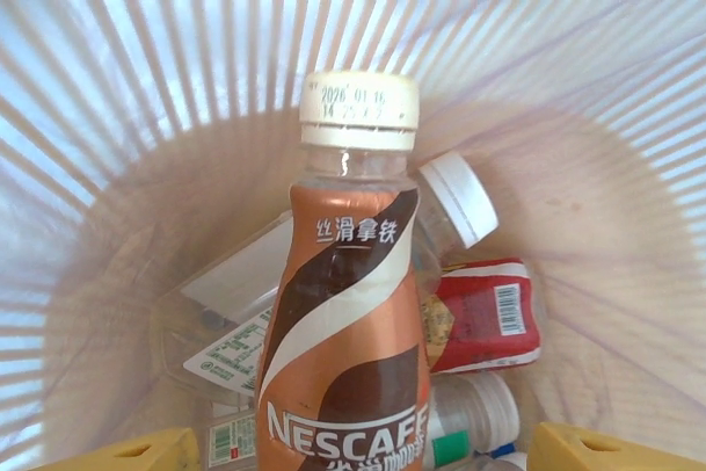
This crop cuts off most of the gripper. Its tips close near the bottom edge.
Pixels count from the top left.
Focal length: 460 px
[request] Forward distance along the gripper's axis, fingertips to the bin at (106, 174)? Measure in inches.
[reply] About 2.0 in along the axis.
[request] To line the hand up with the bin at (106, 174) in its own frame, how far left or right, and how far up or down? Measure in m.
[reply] Move 0.069 m left and 0.045 m up.
